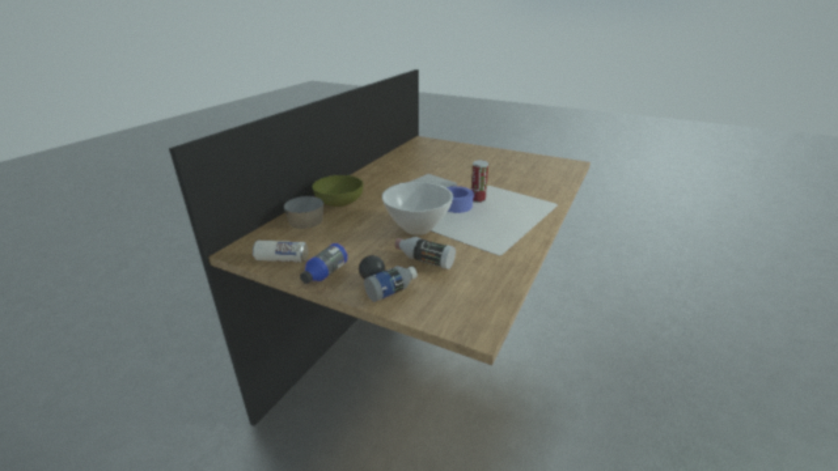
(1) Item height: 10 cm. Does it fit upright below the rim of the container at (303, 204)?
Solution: no
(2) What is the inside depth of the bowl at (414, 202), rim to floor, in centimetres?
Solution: 10
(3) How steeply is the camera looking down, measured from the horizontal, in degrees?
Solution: 30
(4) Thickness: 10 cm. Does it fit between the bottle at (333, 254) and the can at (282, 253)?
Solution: no
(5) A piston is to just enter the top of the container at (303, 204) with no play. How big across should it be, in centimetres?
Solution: 11
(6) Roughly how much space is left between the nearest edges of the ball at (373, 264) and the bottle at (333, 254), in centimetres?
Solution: 6
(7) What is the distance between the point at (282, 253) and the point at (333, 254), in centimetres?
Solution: 15
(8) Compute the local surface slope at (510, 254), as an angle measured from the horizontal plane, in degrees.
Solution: 2
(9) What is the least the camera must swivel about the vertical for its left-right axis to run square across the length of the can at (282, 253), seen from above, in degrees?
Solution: 85
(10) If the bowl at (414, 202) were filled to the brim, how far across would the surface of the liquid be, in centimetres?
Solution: 20
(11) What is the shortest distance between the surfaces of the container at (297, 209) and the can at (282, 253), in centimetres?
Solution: 14
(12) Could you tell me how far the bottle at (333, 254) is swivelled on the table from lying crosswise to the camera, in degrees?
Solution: 61
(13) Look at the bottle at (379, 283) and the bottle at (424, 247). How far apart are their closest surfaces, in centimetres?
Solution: 7
